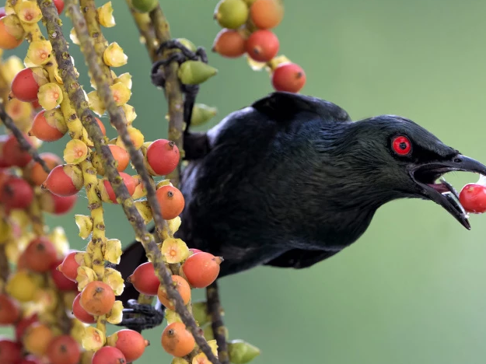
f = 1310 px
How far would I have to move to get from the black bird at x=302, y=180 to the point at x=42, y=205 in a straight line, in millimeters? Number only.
109

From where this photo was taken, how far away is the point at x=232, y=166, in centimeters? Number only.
54.6

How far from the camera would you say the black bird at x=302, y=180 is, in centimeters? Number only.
53.4

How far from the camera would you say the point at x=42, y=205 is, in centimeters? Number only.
47.8

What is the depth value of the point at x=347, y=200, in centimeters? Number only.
53.0

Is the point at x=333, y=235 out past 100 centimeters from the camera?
No.

